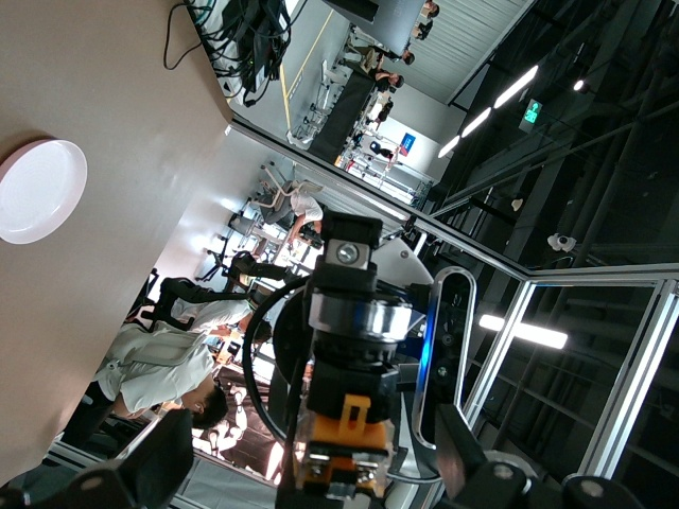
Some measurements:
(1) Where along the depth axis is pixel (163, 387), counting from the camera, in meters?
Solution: 1.995 meters
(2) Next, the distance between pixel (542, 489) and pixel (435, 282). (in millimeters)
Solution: 129 millimeters
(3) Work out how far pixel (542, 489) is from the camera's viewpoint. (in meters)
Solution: 0.103 meters
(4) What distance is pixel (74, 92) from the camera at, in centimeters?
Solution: 63.3 centimeters
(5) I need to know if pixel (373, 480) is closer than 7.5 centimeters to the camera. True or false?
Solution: false
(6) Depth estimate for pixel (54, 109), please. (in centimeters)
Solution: 61.0 centimeters
